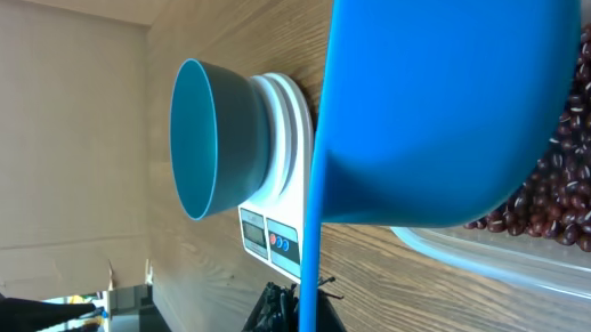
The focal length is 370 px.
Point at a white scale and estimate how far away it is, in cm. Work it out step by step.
Pixel: (273, 211)
Edges: (268, 264), (285, 76)
Size in the image = sqrt((285 - 268)^2 + (264 - 76)^2) = 189 px
True size ≈ 22.0 cm
Depth = focal length * true size / size in the image = 370 * 22.0 / 189 = 43.1 cm
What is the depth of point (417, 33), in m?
0.095
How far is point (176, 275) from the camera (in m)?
0.861
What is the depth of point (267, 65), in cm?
46.2
